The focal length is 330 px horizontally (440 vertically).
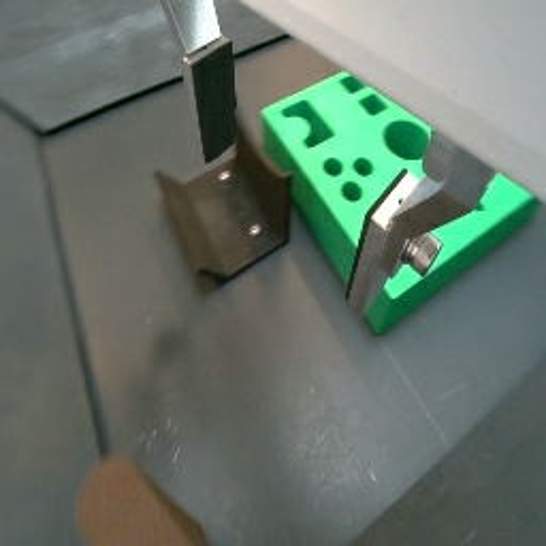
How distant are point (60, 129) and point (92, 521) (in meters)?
0.47

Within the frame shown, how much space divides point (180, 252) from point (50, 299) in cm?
12.8

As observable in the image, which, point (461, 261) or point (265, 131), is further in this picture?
point (265, 131)

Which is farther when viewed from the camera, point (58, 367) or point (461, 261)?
point (461, 261)

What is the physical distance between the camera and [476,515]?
0.21m

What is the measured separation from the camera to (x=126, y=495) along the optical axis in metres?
0.12

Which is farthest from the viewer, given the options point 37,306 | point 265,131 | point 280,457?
point 265,131

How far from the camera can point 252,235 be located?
0.36 m

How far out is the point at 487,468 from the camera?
23.7 cm

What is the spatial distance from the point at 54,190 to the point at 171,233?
0.17m

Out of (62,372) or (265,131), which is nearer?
(62,372)

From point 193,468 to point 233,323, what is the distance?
4.09 inches

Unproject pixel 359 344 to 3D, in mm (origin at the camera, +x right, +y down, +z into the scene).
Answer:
(87, 51, 314)

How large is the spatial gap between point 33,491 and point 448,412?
32.1cm

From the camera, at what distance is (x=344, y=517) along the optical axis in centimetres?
25.1

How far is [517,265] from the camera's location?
0.35 metres

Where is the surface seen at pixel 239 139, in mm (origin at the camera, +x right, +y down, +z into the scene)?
(-31, -115, 382)

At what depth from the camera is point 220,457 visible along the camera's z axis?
27.2 cm

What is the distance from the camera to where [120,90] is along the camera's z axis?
0.48 m

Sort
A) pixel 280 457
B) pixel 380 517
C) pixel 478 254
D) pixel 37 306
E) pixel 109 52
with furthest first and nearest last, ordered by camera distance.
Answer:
pixel 109 52 > pixel 478 254 > pixel 37 306 > pixel 280 457 > pixel 380 517

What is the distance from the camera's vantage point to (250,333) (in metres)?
0.32

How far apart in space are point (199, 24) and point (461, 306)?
1.020 ft

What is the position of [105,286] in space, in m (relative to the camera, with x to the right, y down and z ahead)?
(-0.169, 0.011, 0.347)
